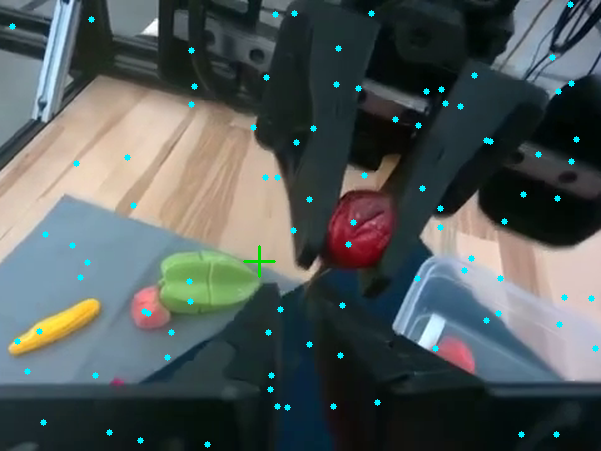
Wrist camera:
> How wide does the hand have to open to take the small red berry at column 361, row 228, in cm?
1.6cm.
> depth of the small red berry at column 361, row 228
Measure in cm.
10.4cm.
